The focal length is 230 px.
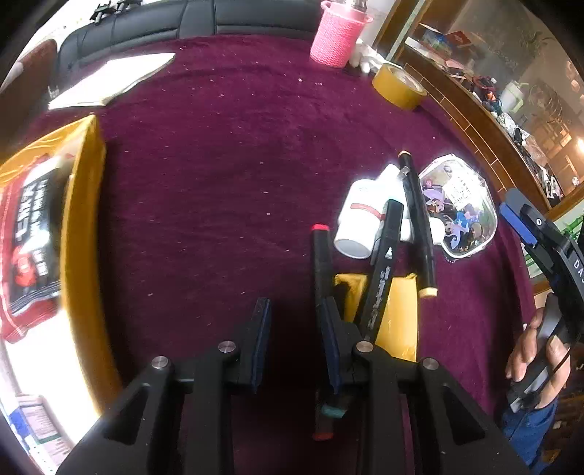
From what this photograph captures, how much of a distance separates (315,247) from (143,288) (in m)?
0.119

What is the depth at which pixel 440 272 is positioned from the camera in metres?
0.190

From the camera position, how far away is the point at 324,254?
0.489 feet

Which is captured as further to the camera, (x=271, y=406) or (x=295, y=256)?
(x=295, y=256)

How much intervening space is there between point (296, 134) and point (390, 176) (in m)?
0.104

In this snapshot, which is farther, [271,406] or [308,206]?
[308,206]

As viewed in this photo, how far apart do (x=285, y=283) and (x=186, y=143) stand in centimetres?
15.4

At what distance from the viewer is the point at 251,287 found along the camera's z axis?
0.463ft

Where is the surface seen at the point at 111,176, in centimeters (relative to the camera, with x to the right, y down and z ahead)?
(-16.0, -6.3, 14.2)

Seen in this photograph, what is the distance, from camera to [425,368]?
61 mm

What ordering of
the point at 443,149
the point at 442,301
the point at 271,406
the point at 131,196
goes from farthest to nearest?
the point at 443,149
the point at 442,301
the point at 131,196
the point at 271,406

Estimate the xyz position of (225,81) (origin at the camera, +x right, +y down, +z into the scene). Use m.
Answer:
(-0.091, -0.223, 0.230)

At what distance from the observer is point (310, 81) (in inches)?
10.95

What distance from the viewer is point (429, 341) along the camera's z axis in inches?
6.14

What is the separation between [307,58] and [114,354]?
52.0 centimetres

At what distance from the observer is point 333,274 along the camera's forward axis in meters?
0.145

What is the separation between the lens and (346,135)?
23.5 cm

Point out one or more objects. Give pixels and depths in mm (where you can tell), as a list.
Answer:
- yellow tray (84, 234)
- maroon cloth table (219, 164): 173 mm
